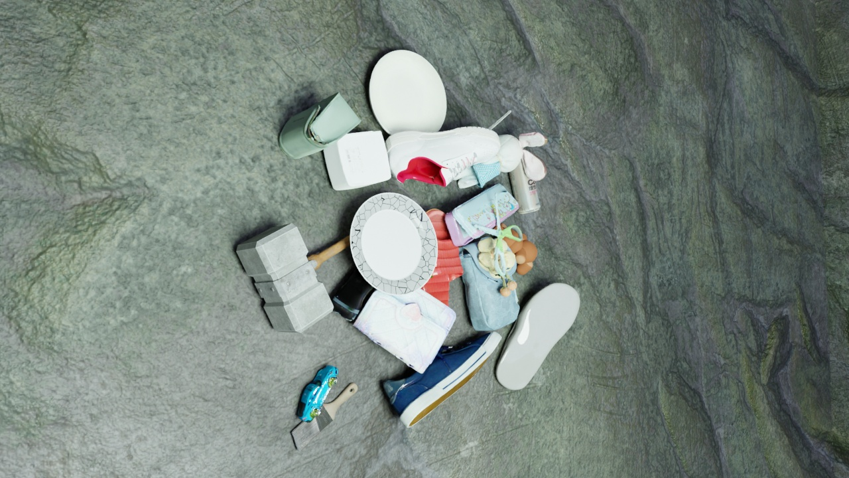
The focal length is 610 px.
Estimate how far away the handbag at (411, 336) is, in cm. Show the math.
Opposite edges: (369, 297), (442, 344)
Physical size across the view ≈ 16.0 cm
Apparent size = √((442 − 369)² + (344 − 297)²) = 87 px
Distance = focal length × physical size ÷ apparent size = 610 × 16.0 ÷ 87 = 112.2 cm
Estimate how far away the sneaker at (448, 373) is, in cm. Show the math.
Opposite edges: (390, 403), (501, 339)
Physical size across the view ≈ 25.4 cm
Apparent size = √((501 − 390)² + (403 − 339)²) = 128 px
Distance = focal length × physical size ÷ apparent size = 610 × 25.4 ÷ 128 = 121.0 cm
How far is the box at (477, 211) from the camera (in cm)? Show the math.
Opposite edges: (449, 233), (512, 195)
Physical size across the view ≈ 15.2 cm
Apparent size = √((512 − 449)² + (233 − 195)²) = 74 px
Distance = focal length × physical size ÷ apparent size = 610 × 15.2 ÷ 74 = 125.3 cm
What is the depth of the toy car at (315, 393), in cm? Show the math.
Opposite edges: (330, 365), (301, 420)
Physical size across the view ≈ 10.9 cm
Apparent size = √((330 − 301)² + (420 − 365)²) = 62 px
Distance = focal length × physical size ÷ apparent size = 610 × 10.9 ÷ 62 = 107.2 cm
